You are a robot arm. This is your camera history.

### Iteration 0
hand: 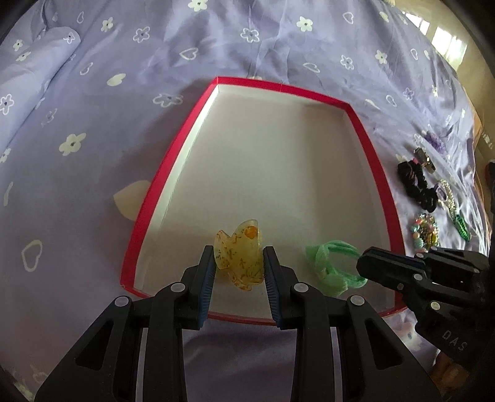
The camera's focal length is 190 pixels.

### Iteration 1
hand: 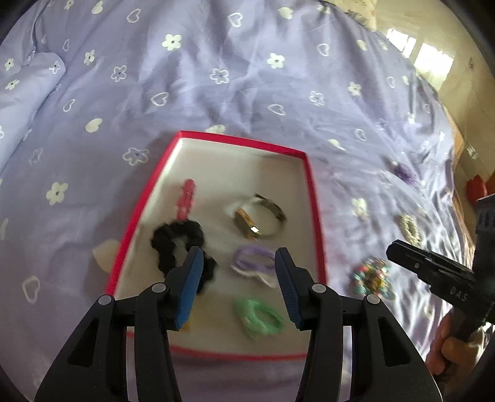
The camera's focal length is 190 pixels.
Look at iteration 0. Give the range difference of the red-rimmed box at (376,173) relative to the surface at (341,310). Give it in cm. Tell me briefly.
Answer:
The gap is 10 cm.
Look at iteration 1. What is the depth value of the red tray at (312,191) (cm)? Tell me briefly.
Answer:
25 cm or so.
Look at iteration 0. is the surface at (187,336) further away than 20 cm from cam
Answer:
nope
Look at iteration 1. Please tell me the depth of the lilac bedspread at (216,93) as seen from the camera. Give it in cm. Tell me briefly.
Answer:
35 cm from the camera.
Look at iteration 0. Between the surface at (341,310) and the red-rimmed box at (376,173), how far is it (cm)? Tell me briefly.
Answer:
Best guess: 17 cm.
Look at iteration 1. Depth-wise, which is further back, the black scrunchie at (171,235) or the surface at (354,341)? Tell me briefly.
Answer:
The black scrunchie at (171,235).
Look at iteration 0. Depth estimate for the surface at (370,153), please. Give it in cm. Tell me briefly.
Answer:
Depth: 18 cm.
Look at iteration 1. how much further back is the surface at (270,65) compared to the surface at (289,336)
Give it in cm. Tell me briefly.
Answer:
The gap is 20 cm.
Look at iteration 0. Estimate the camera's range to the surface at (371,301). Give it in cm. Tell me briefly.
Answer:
It's roughly 12 cm from the lens.
